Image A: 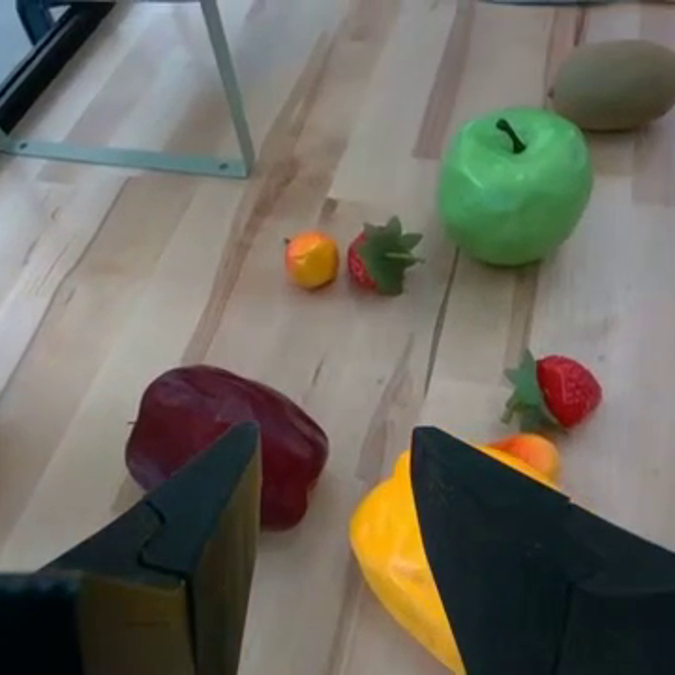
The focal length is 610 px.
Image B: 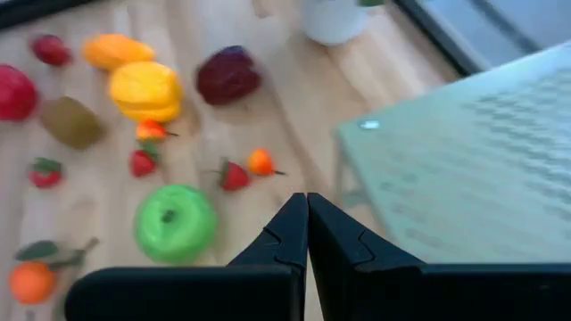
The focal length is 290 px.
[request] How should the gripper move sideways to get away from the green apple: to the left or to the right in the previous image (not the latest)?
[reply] left
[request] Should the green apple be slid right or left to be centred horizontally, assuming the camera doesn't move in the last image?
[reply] right
